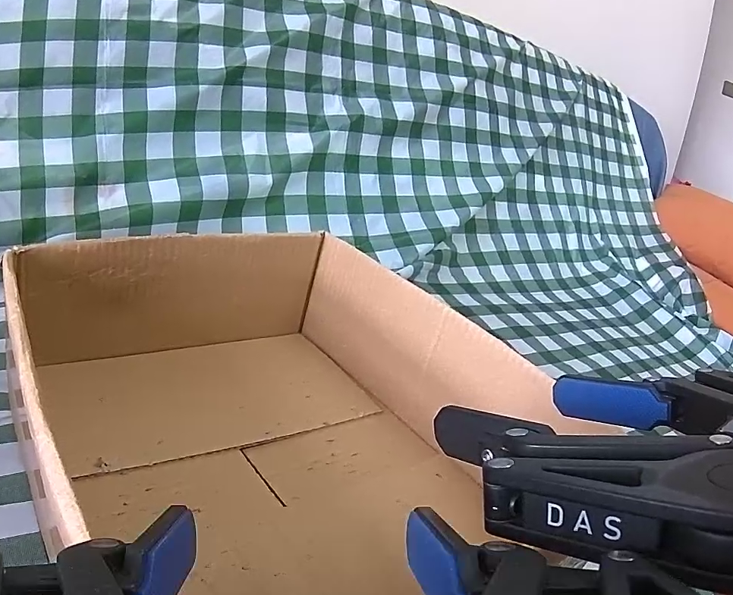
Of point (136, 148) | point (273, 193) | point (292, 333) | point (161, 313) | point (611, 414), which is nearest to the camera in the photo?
point (611, 414)

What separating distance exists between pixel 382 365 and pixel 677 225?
1109mm

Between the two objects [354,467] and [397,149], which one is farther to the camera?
[397,149]

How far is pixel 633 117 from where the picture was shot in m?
1.304

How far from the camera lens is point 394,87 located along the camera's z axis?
80.8 centimetres

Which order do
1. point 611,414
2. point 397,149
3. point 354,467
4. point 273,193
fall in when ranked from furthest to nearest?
point 397,149
point 273,193
point 354,467
point 611,414

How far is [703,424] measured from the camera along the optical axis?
0.602 ft

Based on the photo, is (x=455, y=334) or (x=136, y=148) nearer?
(x=455, y=334)

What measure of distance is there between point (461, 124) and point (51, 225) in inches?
25.18

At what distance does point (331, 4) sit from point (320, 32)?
53mm

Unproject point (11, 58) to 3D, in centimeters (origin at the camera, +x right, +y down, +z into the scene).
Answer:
(-37.2, -28.0, 48.9)

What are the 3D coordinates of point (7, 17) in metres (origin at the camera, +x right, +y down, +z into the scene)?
(-0.377, -0.331, 0.475)

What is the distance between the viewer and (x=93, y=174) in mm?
565

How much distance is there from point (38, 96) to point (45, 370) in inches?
13.00

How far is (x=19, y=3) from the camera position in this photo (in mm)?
479

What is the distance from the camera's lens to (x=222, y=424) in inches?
15.30

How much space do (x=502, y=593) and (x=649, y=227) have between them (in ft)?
4.344

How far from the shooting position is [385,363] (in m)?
0.458

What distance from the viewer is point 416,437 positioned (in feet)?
1.411

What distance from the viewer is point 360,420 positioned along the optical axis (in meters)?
0.432

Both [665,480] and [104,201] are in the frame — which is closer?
[665,480]

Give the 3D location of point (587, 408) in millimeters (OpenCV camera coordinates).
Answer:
(99, 46, 234)

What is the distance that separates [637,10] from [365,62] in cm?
113.4
